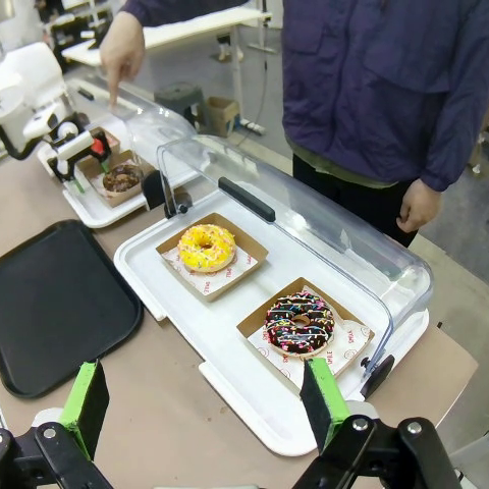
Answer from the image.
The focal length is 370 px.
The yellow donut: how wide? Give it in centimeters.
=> 9.1 cm
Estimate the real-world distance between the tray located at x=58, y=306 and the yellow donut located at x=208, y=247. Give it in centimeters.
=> 27.9 cm
